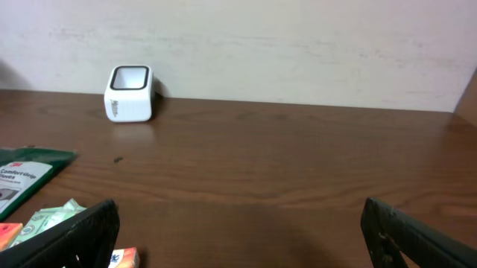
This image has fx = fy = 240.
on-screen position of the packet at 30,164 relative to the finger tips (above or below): above
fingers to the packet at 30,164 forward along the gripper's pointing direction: 22cm
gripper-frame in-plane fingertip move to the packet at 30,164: 30cm to the left; 12cm down
